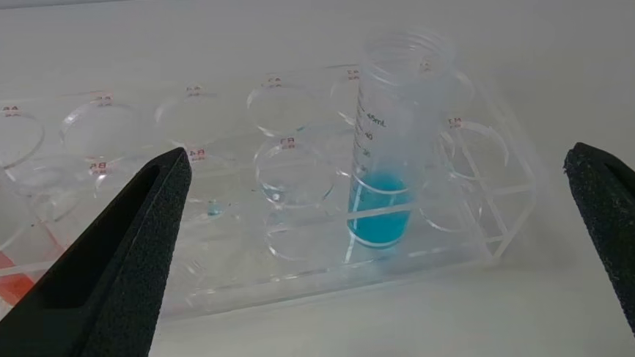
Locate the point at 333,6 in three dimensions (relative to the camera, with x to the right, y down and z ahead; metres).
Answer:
(0.013, -0.137, 0.378)

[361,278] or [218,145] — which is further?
[218,145]

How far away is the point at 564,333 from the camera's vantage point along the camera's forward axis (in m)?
0.232

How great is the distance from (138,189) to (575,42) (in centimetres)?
37.6

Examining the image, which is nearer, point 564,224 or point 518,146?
point 564,224

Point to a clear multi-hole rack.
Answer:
(290,262)

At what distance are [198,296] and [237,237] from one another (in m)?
0.034

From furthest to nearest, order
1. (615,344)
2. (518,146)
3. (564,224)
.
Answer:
(518,146)
(564,224)
(615,344)

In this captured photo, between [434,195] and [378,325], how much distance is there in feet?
0.276

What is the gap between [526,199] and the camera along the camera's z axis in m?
0.277

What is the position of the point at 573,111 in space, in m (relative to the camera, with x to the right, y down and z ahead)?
(0.180, -0.047, 0.321)

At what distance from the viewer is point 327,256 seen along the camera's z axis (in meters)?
0.248

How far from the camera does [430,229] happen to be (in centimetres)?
26.1

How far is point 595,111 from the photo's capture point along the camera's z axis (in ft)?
1.058

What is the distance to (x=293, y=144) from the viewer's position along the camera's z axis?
29.0 centimetres

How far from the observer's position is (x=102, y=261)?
8.5cm

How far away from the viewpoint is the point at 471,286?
24.5 cm

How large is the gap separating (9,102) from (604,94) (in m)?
0.404
